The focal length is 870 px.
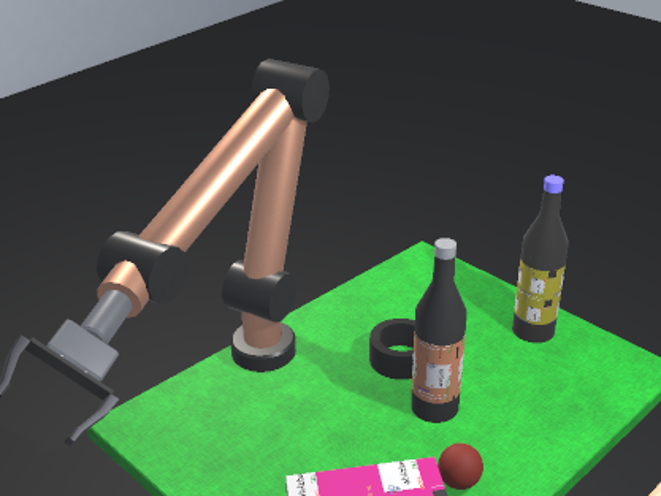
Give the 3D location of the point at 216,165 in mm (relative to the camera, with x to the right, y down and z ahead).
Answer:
(-162, -118, 1267)

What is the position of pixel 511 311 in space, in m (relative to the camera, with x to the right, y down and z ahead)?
(0.333, 0.117, 1.581)

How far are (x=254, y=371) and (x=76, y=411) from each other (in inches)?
45.60

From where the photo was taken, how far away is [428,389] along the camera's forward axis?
1301 millimetres

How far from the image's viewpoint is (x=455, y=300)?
123.7cm

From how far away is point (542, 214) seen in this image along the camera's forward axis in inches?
55.04

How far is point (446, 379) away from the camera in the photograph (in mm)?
1288

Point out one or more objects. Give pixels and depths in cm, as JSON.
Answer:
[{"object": "bottle", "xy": [541, 270], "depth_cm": 142.1}, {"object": "ball", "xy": [460, 466], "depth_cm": 117.8}]

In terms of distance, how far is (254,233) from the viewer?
4.523 feet

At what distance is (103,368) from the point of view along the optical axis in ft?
3.620

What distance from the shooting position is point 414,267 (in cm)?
171.6

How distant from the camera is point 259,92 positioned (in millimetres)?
1335

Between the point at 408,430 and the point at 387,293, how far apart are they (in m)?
0.370

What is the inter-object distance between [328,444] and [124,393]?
1.324m
